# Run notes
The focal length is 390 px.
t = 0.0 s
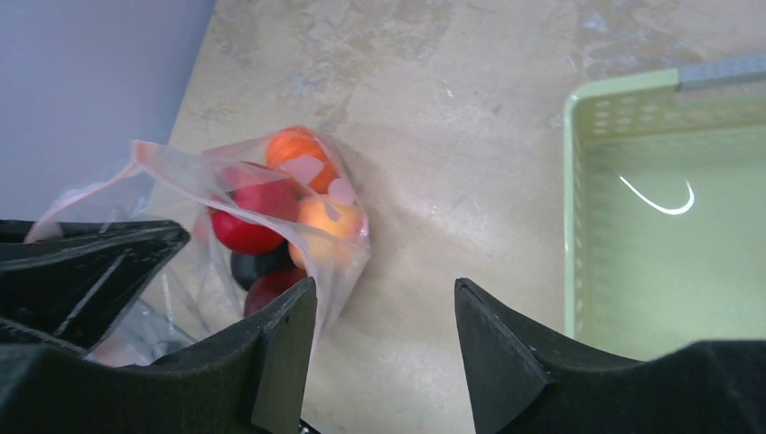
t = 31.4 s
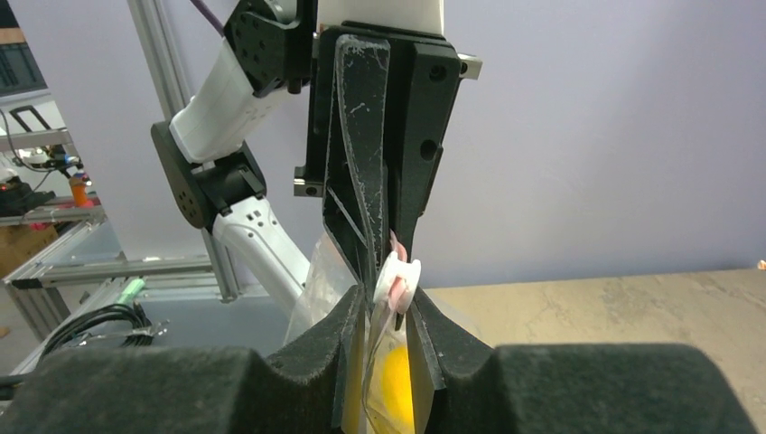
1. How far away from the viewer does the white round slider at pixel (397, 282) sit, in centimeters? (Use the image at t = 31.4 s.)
Roughly 11.6 cm.
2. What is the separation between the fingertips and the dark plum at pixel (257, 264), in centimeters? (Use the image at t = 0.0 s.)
About 25.3 cm straight-line.
